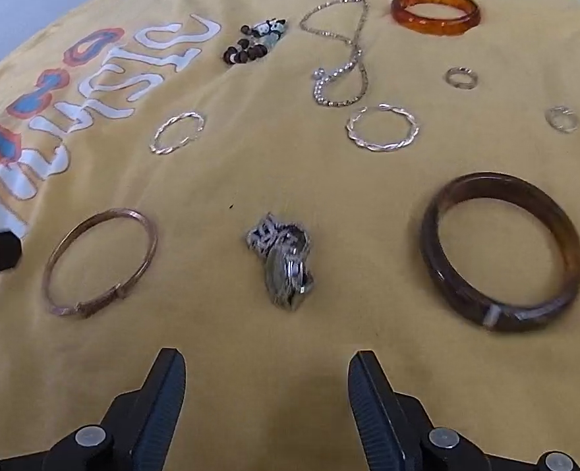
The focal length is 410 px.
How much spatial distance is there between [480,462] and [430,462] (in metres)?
0.010

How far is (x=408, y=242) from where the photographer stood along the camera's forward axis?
165 mm

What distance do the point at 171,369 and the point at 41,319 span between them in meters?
0.120

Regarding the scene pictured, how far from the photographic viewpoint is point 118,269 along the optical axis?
0.185 metres

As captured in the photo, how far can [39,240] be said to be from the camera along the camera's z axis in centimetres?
20.8

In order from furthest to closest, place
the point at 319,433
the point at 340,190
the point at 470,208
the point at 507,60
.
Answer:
the point at 507,60
the point at 340,190
the point at 470,208
the point at 319,433

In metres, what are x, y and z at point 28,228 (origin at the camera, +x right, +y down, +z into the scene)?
(-0.161, -0.006, 0.214)

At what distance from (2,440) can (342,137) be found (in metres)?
0.229

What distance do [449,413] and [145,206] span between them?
6.94 inches

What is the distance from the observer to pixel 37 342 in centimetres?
16.5

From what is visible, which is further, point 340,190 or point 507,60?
point 507,60

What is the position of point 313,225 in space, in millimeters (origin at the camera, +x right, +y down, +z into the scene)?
(10, -4, 180)

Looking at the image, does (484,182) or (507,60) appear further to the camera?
(507,60)

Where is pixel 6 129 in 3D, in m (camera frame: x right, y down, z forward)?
(-0.273, -0.108, 0.316)

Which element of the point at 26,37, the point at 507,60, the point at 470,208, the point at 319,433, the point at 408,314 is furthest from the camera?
the point at 26,37

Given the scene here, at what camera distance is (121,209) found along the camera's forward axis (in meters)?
0.212

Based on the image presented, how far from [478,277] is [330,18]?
0.264 metres

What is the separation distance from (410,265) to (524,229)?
55 mm

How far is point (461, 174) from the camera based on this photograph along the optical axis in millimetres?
182

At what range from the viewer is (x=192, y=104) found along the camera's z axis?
269mm

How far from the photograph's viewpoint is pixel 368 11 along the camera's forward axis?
306 mm

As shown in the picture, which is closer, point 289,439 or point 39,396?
point 289,439

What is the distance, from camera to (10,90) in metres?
0.427
